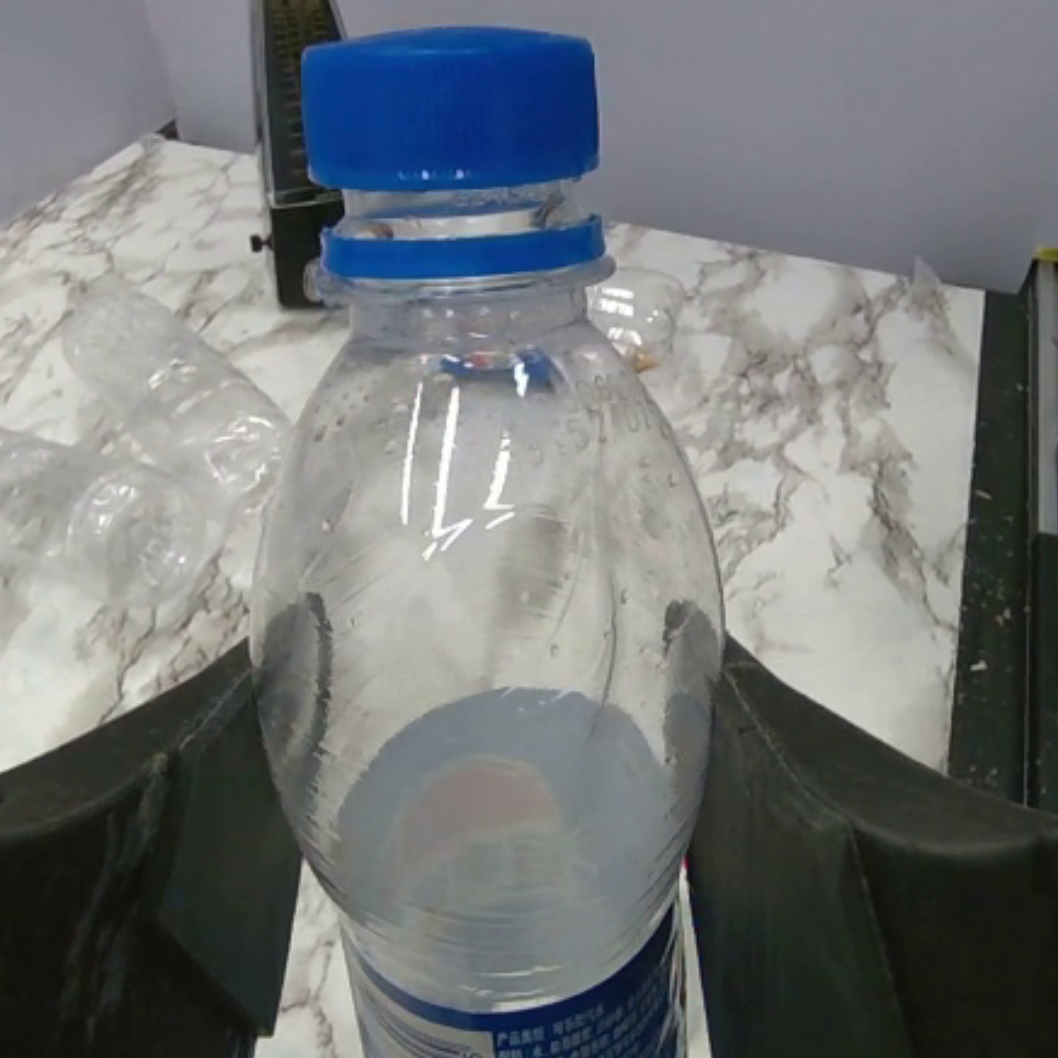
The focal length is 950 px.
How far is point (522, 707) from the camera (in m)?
0.095
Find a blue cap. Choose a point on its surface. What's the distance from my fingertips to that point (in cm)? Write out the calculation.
Where the fingertips would meet: at (499, 631), depth ≈ 14.9 cm
Blue cap: at (450, 107), depth ≈ 8.4 cm
Forward = object depth - fingertip depth = 8.4 - 14.9 = -6.5 cm
Right of the fingertips ≈ -0.2 cm
Down from the fingertips ≈ -5.5 cm
Distance = √(forward² + right² + down²) = √((-6.5)² + (-0.2)² + (-5.5)²) = 8.5 cm
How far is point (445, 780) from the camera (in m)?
0.096
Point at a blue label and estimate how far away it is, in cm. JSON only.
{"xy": [539, 1034], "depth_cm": 10.8}
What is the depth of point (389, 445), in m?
0.096
